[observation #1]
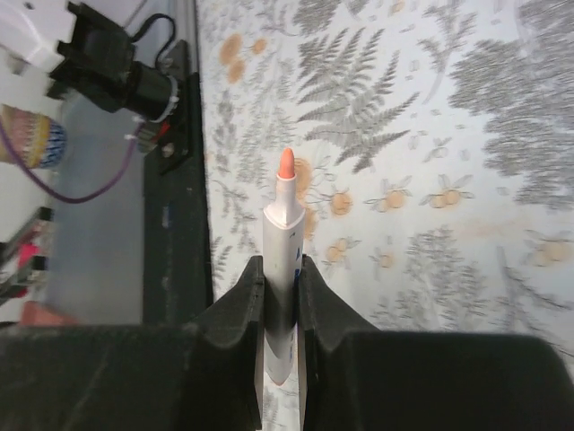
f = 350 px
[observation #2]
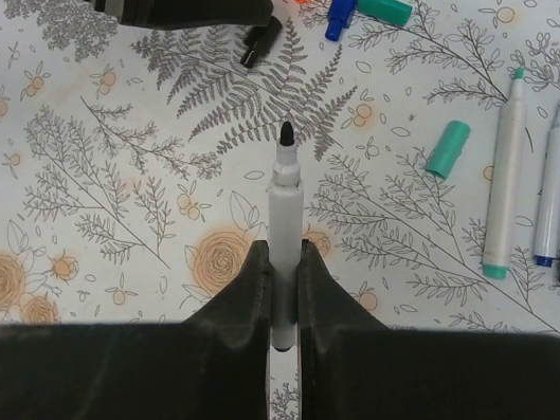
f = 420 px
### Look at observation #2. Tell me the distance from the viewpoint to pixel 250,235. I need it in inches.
10.0

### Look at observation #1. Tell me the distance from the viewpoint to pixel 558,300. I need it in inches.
6.8

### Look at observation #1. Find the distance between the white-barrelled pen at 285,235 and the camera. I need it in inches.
4.0

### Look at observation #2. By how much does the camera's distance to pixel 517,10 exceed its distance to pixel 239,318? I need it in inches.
5.5

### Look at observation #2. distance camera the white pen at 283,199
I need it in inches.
4.3

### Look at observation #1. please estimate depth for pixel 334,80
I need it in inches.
11.8

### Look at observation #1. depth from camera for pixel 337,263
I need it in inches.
10.2

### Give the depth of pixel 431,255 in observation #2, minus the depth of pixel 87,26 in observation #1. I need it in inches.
-5.3

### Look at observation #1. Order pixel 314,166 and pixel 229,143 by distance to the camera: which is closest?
pixel 314,166

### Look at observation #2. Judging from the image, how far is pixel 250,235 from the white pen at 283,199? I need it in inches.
5.8

